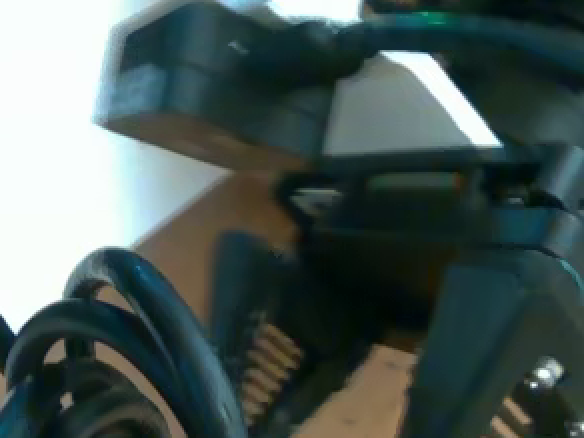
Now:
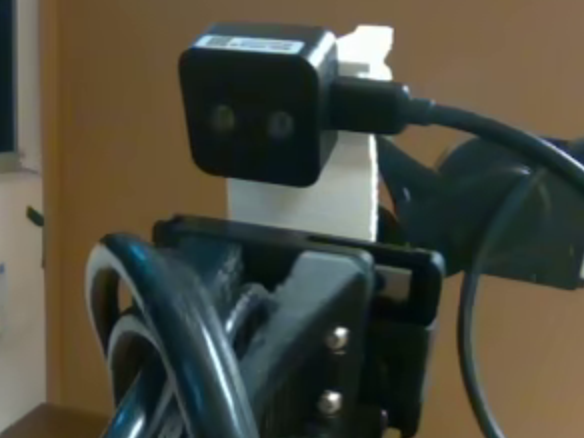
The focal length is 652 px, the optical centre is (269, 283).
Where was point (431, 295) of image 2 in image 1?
moved
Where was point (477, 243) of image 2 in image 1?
moved
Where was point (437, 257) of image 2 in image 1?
moved
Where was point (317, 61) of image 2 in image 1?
moved
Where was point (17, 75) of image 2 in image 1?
out of view
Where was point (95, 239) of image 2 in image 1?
out of view
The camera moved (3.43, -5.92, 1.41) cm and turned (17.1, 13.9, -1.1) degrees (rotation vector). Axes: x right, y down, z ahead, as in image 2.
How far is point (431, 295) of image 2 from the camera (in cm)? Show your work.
In image 1: it moved, so can't triangulate
Depth ≈ 20.8 cm
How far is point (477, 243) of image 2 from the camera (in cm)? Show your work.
In image 1: it moved, so can't triangulate
Depth ≈ 25.0 cm
